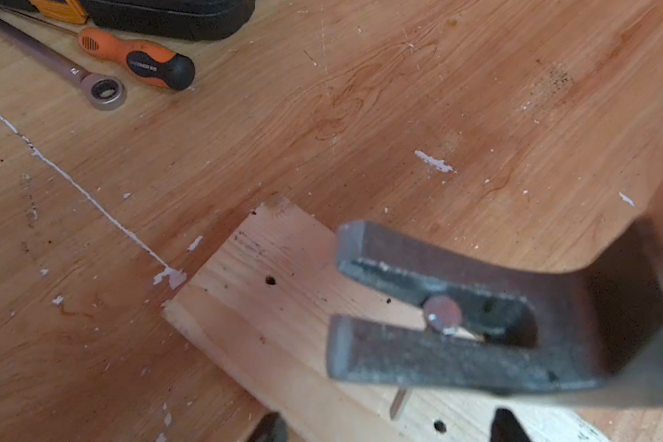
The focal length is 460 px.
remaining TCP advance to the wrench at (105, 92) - 23.7 cm
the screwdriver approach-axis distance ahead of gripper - 23.7 cm
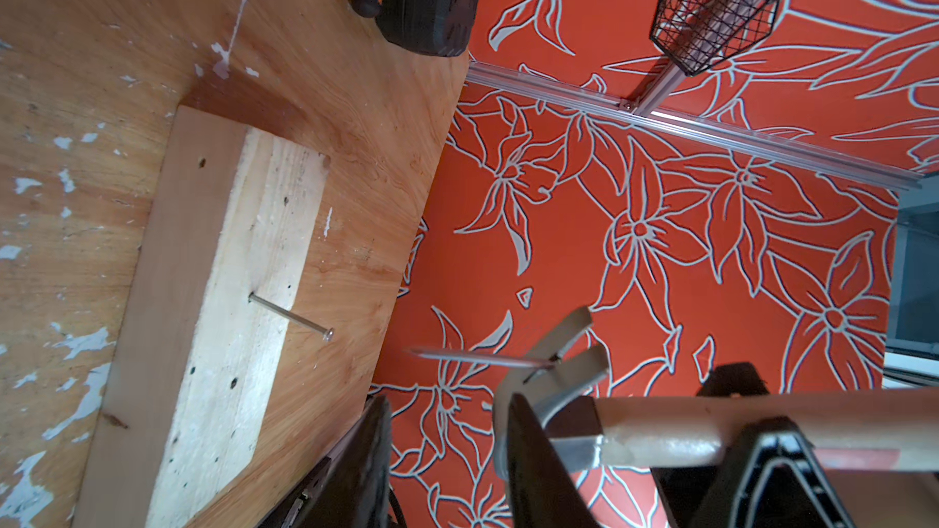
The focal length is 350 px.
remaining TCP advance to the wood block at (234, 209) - 8.1 cm
